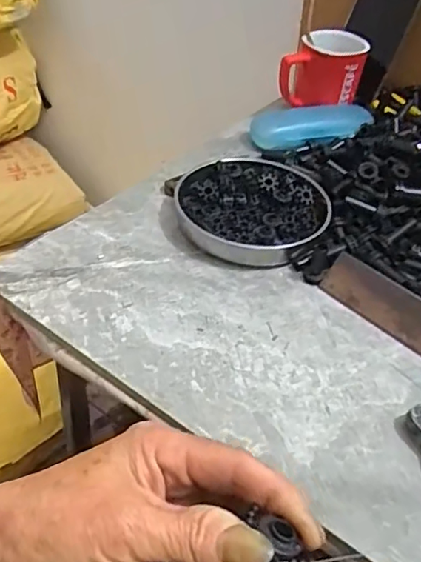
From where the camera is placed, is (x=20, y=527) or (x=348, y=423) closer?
(x=20, y=527)

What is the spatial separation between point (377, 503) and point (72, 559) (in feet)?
0.674

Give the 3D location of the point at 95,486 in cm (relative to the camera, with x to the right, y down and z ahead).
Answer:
(-4.6, 8.3, 22.5)

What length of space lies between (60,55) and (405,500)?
1.354 metres

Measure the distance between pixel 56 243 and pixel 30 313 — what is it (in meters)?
0.089

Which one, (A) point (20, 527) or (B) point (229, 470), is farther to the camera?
(B) point (229, 470)

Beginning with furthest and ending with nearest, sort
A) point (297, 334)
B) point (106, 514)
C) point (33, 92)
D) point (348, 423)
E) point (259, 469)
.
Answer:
point (33, 92), point (297, 334), point (348, 423), point (259, 469), point (106, 514)

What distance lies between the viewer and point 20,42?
4.296ft

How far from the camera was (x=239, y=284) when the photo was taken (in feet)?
1.574

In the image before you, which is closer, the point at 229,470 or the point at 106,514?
the point at 106,514

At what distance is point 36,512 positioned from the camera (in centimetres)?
21.8

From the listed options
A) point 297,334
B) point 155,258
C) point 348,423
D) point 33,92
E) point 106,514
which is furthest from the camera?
point 33,92

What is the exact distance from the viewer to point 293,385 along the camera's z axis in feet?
1.328

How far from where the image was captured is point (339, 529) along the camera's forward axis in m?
0.330

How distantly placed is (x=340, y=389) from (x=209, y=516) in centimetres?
20.4

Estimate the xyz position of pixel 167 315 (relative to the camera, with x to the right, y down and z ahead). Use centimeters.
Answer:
(-3.4, 2.7, 44.4)

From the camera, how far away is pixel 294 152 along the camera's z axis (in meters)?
0.640

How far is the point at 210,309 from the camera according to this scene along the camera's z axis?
0.453 metres

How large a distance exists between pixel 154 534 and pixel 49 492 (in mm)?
46

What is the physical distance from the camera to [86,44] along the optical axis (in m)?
1.403

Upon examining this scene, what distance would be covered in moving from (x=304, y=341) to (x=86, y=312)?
17.0 centimetres

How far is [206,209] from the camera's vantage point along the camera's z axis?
54.4 cm

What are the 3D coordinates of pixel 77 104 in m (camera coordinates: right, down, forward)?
(-0.344, -0.455, 1.451)
